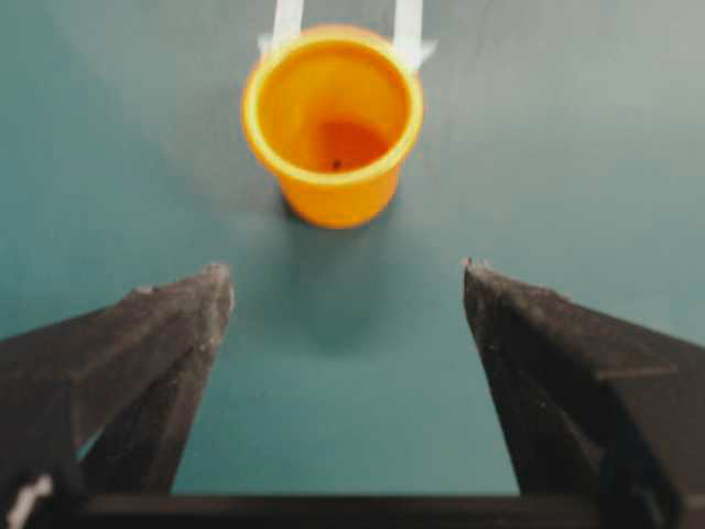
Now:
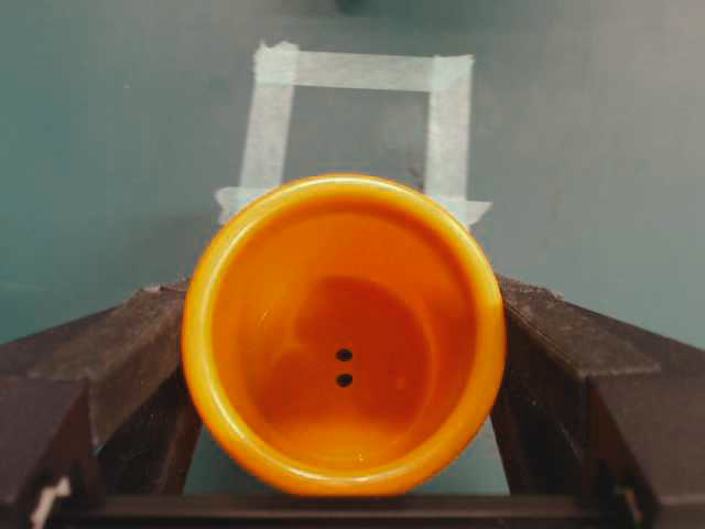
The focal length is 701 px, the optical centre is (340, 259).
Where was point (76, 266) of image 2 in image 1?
[175, 109]
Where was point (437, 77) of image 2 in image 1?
out of view
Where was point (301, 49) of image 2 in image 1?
out of view
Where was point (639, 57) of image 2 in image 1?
out of view
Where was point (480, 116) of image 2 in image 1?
out of view
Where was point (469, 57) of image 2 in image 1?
out of view
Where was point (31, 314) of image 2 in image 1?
[149, 136]
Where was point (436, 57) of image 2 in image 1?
out of view
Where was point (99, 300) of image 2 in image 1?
[191, 128]
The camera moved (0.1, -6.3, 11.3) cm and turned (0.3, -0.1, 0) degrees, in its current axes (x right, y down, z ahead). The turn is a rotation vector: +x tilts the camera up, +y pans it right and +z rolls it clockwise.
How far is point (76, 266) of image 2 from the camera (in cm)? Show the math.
Same point in image 1: (175, 109)
Lens distortion: small
Corrected for the turn = (175, 109) rotated by (-0.3, 0.1, 0) degrees = (176, 113)
Parallax in y = 113 - 266 = -153 px
Pixels from centre = 113 - 259 = -146 px
Depth = (focal length · move down - pixels from centre · move ahead) / parallax = (701 · (-6.3) - (-146) · 11.3) / (-153) = (-4416.3 - (-1649.8)) / (-153) = -2766.5 / (-153) = 18.1 cm
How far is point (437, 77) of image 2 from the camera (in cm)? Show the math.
Same point in image 1: out of view, so can't triangulate
Depth by eye ≈ 20.3 cm
